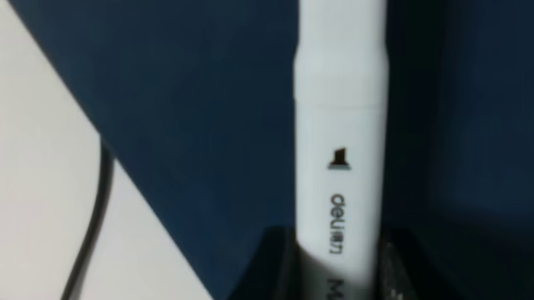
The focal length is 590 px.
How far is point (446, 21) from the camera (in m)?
0.128
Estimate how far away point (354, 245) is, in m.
0.102
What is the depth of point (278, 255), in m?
0.099
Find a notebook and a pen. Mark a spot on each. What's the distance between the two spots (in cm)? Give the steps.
Notebook: at (509, 78), depth ~ 13.1 cm
Pen: at (343, 108), depth ~ 9.3 cm
Offset in the image plane ~ 3.8 cm
Depth offset = 13.1 - 9.3 = 3.8 cm
Straight-line distance = sqrt(offset in the image plane**2 + depth offset**2) = sqrt(3.8**2 + 3.8**2) = 5.4 cm
